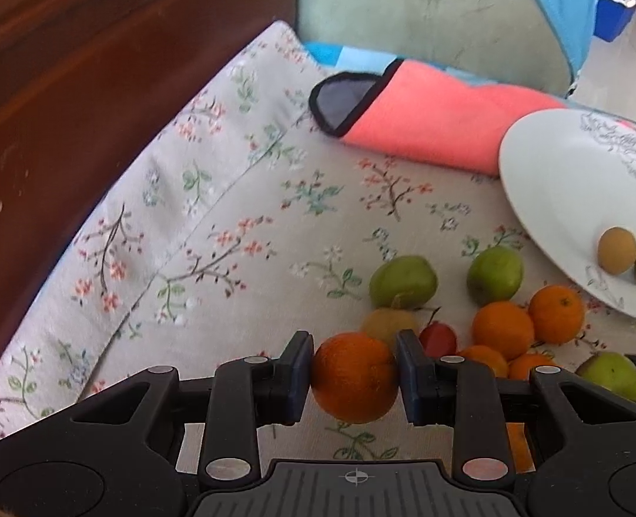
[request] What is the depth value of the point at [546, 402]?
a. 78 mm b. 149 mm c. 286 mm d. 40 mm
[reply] a.
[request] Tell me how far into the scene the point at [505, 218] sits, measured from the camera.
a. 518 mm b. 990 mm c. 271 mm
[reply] c.
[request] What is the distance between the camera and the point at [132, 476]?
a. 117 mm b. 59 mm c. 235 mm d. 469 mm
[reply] b.
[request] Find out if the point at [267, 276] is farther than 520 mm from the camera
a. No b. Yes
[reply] a.
